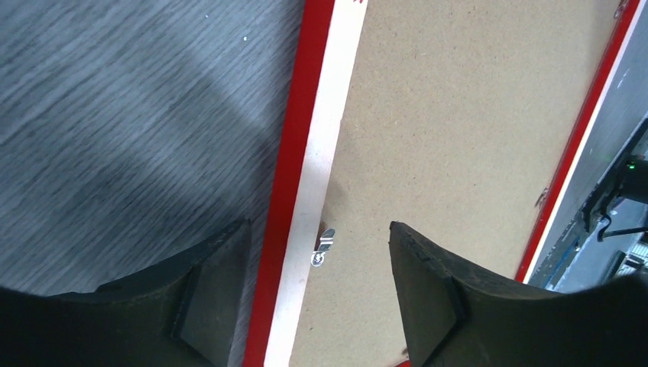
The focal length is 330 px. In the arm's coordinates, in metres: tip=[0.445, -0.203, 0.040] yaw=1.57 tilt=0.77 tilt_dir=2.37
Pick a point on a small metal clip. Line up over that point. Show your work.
Small metal clip: at (324, 249)
Going straight down, the gripper lands at: (318, 225)
Error right in the image ≈ 0.009 m
Error up in the image ≈ -0.020 m
Image right, in the arm's axes = (cos(yaw), sin(yaw)) = (cos(1.57), sin(1.57)) = (0.001, 1.000)
Image up, in the arm's axes = (-sin(yaw), cos(yaw)) = (-1.000, 0.001)
Move = error right * image right + error up * image up = 0.009 * (0.001, 1.000) + (-0.020) * (-1.000, 0.001) = (0.020, 0.009) m
Target = tip + move = (0.445, -0.203) + (0.020, 0.009) = (0.465, -0.194) m
Length of the move = sqrt(0.020^2 + 0.009^2) = 0.022 m
Lined up to begin with (within 0.02 m)? 0.022 >= 0.02, so no
